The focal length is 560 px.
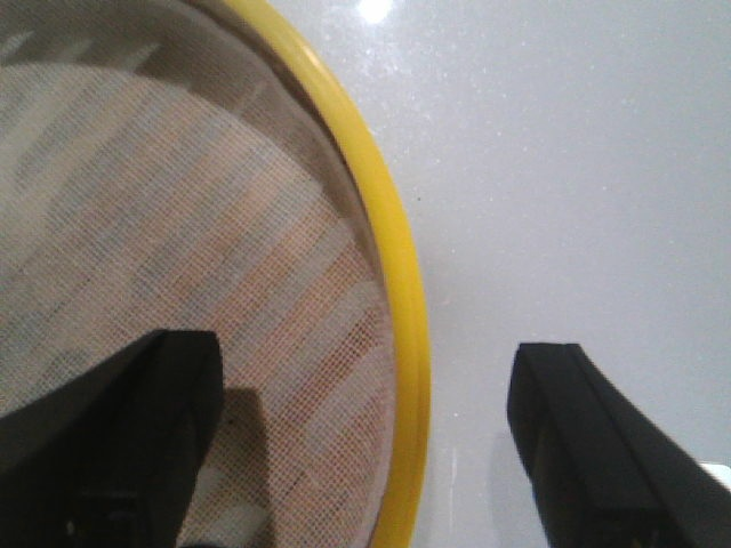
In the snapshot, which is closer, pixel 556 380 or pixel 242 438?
pixel 556 380

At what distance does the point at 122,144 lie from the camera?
16.1 centimetres

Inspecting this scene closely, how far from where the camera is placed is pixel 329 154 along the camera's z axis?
0.150 meters

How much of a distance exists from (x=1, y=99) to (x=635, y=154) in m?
0.191

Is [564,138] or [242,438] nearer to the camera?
[242,438]

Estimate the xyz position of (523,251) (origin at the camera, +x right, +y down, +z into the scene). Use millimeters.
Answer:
(50, 1, 177)

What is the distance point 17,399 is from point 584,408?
0.478 feet

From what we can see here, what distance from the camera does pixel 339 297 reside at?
150 mm

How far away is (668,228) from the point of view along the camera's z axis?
175 mm

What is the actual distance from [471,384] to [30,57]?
163 millimetres

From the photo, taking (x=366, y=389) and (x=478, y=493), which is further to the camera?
(x=478, y=493)

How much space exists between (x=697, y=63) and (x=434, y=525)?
166 mm

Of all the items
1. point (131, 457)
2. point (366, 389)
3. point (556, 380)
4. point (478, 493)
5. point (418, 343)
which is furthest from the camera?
point (478, 493)

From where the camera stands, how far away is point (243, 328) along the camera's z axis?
15.3cm

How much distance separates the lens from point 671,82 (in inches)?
7.04

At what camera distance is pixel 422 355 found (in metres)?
0.126

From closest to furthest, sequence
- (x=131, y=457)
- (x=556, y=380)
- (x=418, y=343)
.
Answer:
1. (x=131, y=457)
2. (x=556, y=380)
3. (x=418, y=343)

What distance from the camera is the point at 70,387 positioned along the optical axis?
86 millimetres

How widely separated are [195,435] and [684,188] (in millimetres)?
159

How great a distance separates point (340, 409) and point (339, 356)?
13mm

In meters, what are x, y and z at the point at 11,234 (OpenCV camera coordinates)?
(-0.100, -0.004, 0.159)

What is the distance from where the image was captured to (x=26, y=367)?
0.155 m

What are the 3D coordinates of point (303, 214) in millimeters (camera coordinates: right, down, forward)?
(-17, -10, 154)
